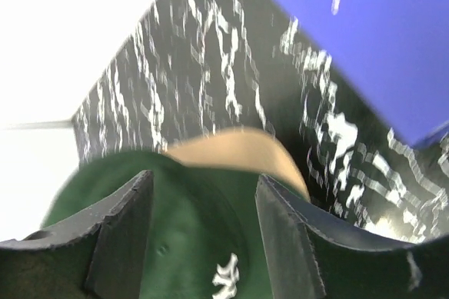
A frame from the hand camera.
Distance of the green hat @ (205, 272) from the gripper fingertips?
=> 101 millimetres
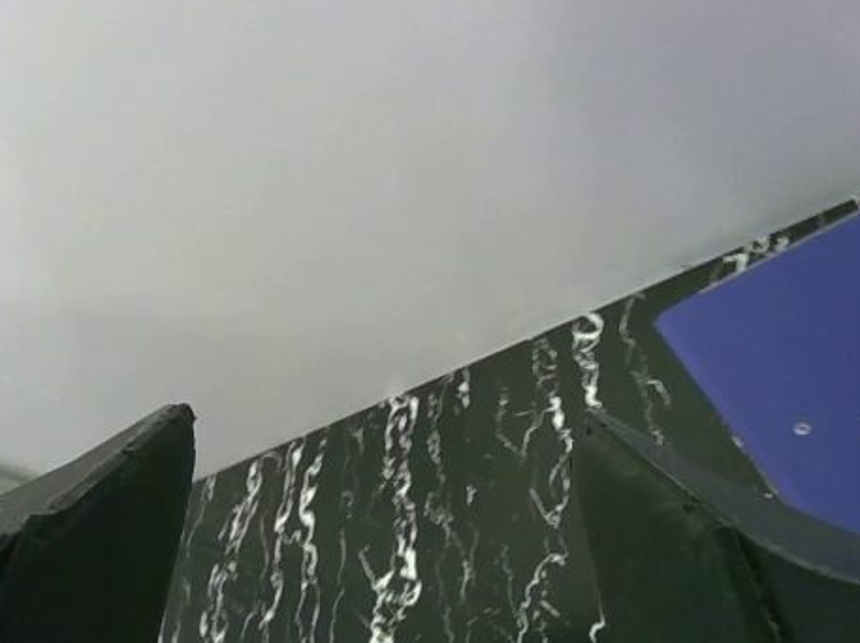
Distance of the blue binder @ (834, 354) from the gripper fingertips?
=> 366 millimetres
